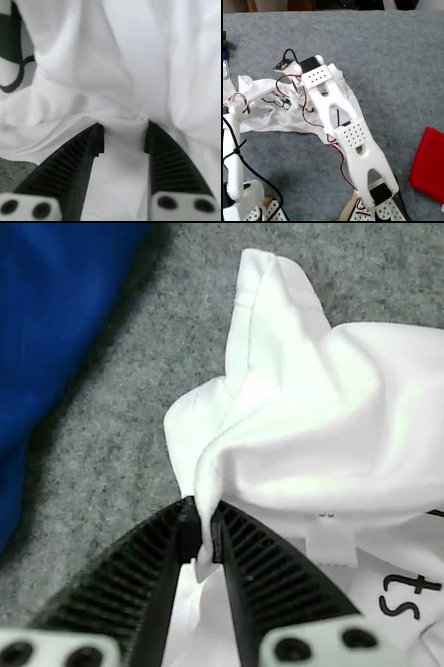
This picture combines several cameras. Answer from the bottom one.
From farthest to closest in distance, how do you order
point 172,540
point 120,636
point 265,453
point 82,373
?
point 82,373
point 265,453
point 172,540
point 120,636

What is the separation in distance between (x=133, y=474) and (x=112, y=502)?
13mm

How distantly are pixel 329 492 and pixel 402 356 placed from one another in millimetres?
51

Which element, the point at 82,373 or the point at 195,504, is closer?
the point at 195,504

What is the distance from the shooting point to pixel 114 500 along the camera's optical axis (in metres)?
0.160

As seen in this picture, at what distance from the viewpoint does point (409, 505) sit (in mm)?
135

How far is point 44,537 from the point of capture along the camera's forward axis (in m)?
0.160

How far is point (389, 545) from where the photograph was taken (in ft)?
0.479

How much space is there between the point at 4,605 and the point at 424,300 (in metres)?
0.198

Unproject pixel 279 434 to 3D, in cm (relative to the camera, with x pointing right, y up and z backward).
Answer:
(1.8, 0.3, -13.0)

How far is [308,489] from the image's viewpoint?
0.135 metres

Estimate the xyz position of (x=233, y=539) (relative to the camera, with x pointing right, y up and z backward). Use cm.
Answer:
(0.3, -2.4, -10.7)

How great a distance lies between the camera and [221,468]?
0.426ft

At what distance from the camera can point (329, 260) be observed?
16.7 centimetres

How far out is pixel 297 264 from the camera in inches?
6.24

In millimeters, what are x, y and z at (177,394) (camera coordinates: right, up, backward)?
(-17, 20, -163)

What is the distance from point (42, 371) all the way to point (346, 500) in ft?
0.366

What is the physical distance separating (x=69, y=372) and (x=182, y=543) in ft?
0.267

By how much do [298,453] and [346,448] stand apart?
0.015 m

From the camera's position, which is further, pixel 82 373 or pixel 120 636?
pixel 82 373

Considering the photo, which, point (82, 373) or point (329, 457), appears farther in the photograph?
point (82, 373)

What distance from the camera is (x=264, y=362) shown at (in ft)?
0.463

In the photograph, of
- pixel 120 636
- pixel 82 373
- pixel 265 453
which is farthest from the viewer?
pixel 82 373
